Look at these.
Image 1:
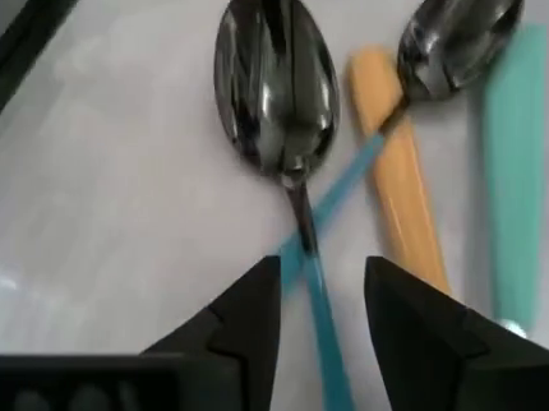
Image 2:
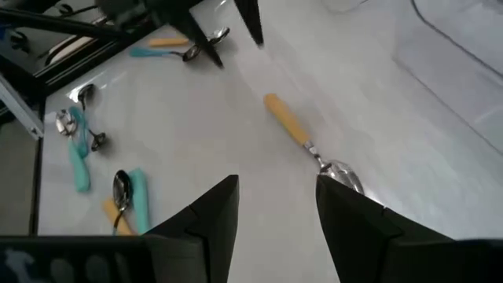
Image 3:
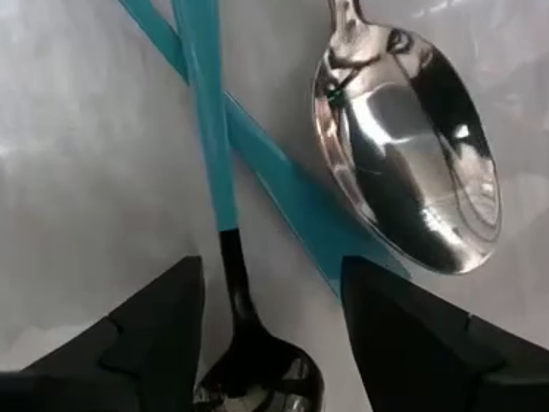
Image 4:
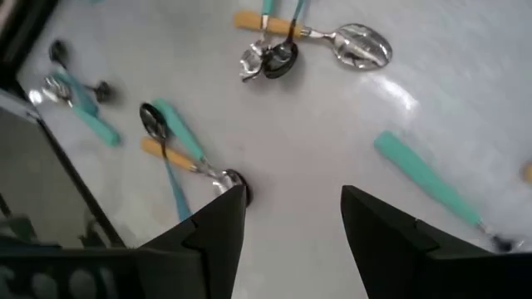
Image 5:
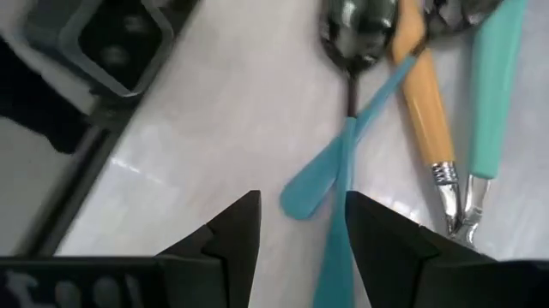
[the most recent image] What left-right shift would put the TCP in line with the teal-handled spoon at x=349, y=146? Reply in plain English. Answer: Just about 0.9 in right.
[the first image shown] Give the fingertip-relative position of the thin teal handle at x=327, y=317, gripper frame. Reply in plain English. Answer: Looks like 0.1 in right, 0.8 in down and 0.3 in forward.
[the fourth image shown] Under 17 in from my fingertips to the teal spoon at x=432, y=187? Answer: yes
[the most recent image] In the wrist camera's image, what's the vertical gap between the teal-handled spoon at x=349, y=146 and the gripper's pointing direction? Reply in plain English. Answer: Approximately 0.6 in up.
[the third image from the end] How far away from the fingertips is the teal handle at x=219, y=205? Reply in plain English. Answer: I estimate 0.8 in.
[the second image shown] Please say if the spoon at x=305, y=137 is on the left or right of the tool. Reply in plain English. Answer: Easy: right.
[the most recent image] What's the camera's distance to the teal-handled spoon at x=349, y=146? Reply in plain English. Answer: Somewhere near 5.1 in.
